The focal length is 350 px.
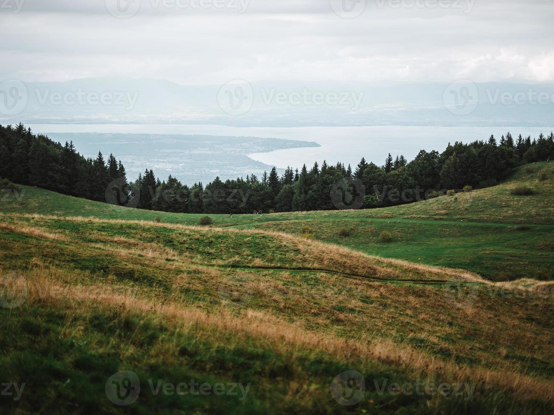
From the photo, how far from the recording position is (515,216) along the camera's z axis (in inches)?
2313

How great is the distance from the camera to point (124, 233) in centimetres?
2535

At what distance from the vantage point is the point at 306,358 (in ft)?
26.0

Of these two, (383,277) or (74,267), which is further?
(383,277)

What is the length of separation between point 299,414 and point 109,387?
3.23 m

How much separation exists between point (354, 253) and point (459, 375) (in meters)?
20.9

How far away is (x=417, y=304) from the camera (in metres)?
20.0

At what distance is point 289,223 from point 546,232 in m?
36.4

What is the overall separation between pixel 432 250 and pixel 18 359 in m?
46.2

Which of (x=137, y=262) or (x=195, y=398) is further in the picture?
(x=137, y=262)

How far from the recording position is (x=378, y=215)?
6431 centimetres

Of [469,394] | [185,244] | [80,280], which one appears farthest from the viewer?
[185,244]

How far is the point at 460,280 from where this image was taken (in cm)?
2726

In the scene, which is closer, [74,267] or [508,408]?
[508,408]

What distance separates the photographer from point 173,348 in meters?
7.27

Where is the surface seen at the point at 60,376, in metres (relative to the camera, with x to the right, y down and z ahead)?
(-3.81, 2.97, 6.01)

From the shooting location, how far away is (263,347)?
8124mm

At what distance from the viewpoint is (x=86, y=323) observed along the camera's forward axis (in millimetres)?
7973

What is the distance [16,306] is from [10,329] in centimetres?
134

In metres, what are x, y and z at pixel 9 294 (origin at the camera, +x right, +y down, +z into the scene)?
(-7.00, 2.27, 8.89)

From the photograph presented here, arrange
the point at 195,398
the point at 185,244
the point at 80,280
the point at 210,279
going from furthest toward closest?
the point at 185,244 → the point at 210,279 → the point at 80,280 → the point at 195,398

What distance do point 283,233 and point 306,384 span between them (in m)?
24.9

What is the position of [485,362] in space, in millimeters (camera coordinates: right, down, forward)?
(7681, 5715, 13154)
